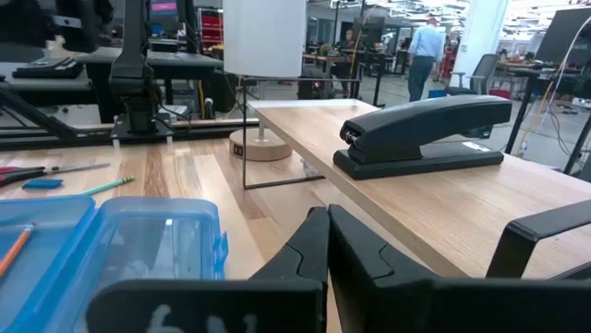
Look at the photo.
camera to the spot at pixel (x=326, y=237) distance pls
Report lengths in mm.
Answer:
approximately 79 mm
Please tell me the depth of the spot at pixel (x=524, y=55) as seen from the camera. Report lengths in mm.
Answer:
approximately 3212 mm
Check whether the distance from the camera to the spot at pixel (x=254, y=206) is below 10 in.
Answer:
no
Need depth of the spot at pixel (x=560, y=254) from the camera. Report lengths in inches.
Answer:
approximately 5.6 in
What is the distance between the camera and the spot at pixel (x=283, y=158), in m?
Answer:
approximately 0.642 m
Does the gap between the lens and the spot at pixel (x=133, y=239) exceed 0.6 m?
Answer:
no
